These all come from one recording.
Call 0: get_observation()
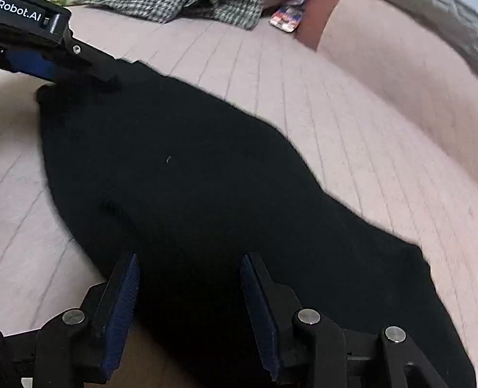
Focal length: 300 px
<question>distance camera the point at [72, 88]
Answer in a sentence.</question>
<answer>Its depth is about 0.195 metres.</answer>
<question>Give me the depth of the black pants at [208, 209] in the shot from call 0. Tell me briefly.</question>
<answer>Roughly 0.153 metres.</answer>
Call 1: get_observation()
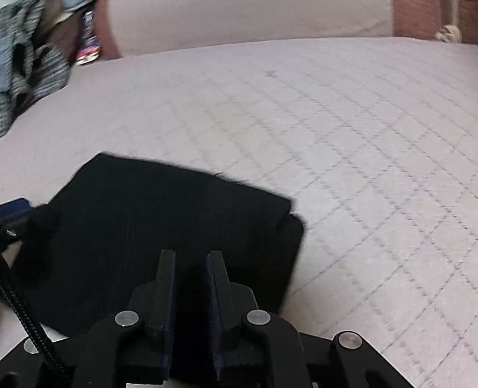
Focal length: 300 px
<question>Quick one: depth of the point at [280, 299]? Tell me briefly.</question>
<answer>Close to 0.177 metres.</answer>
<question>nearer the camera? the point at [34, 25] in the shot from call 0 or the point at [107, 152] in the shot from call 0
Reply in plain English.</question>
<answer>Should be the point at [34, 25] in the shot from call 0.</answer>
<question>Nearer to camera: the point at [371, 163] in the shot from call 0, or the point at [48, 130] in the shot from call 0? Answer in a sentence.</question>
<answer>It's the point at [48, 130] in the shot from call 0.</answer>
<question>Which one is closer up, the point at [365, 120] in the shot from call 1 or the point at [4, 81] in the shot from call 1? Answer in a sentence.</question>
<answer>I'd say the point at [365, 120] in the shot from call 1.</answer>
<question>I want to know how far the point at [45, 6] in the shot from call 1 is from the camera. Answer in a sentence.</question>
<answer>It's roughly 0.528 metres from the lens.</answer>
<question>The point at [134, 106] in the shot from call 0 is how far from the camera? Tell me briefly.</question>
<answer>0.196 metres from the camera.</answer>
